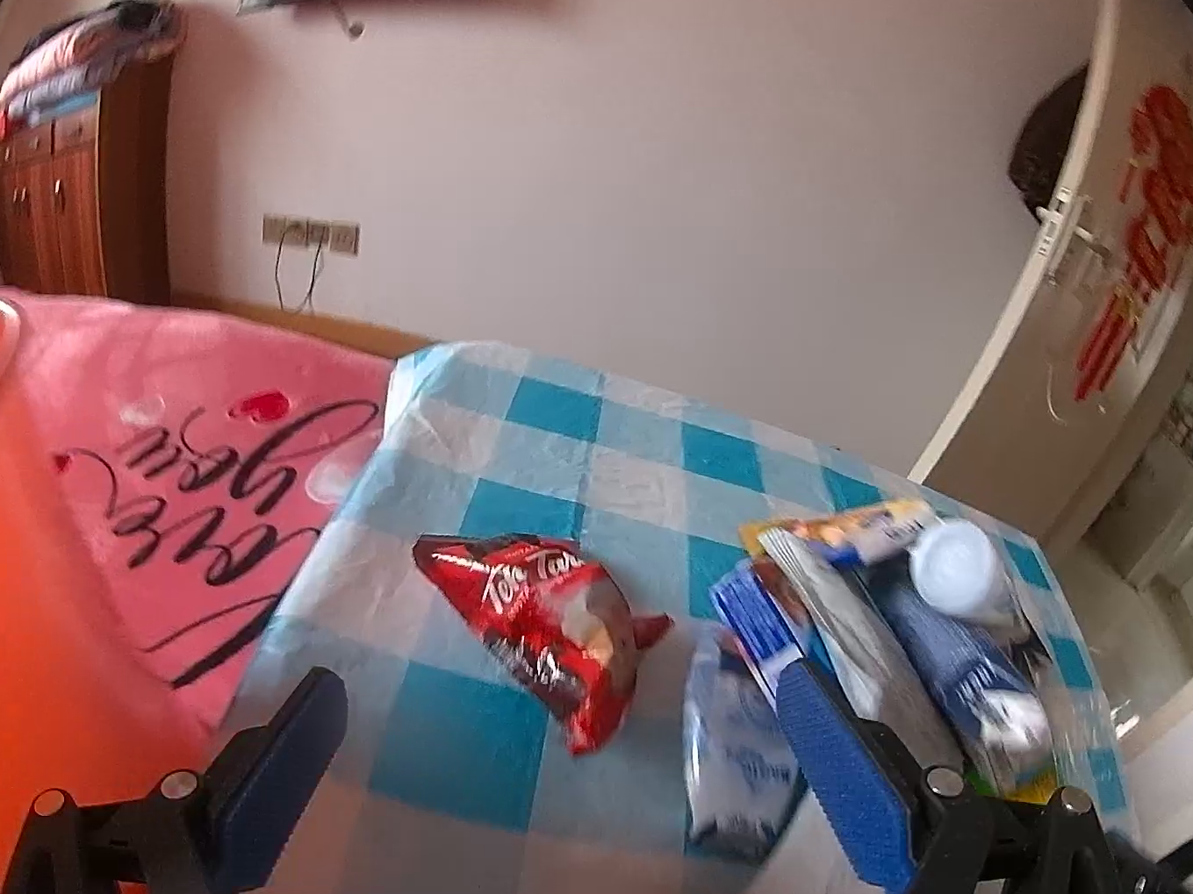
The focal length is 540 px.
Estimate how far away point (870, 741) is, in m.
0.08
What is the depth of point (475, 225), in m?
1.22
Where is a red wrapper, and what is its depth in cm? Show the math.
Location: (547, 609)
Edge pixels: (495, 655), (602, 566)
Span in the image = √((602 − 495)² + (655 − 566)²) = 139 px
Actual span ≈ 5.2 cm
Distance from the camera = focal length × actual span / span in the image = 540 × 5.2 / 139 = 20.2 cm
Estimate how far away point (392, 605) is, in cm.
21.2
